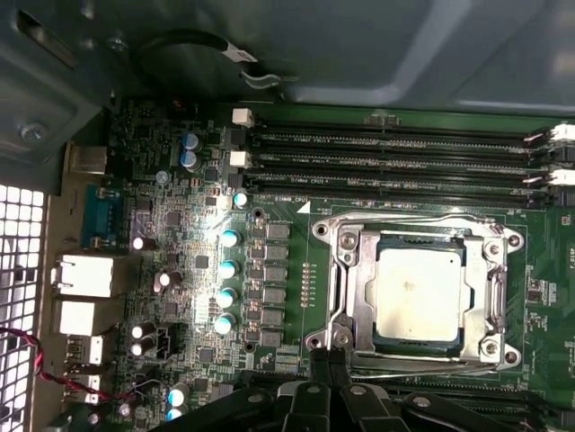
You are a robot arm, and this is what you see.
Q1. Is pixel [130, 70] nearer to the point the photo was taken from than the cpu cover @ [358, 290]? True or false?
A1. True

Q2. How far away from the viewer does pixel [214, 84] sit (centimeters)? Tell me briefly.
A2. Along the camera's viewing axis, pixel [214, 84] is 16.7 cm out.

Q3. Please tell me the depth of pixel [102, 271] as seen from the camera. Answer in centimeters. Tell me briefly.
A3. The camera sees pixel [102, 271] at a depth of 15.2 cm.

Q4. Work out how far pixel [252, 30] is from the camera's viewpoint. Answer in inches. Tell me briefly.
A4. The range from the camera to pixel [252, 30] is 5.0 in.

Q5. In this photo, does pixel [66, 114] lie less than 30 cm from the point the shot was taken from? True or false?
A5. True

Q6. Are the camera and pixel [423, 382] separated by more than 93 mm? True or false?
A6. True

